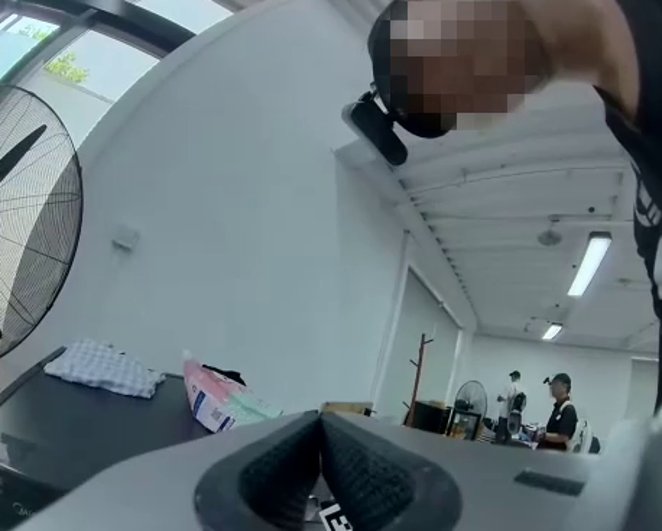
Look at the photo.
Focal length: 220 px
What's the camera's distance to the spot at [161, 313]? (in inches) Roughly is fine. Approximately 34 in
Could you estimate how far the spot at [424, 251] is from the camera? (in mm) Approximately 3188 mm
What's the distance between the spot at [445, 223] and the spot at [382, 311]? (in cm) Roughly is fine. Approximately 161 cm
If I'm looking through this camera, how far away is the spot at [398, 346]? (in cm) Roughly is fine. Approximately 268 cm
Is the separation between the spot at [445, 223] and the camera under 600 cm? Yes
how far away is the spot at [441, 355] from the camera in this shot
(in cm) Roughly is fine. Approximately 408 cm
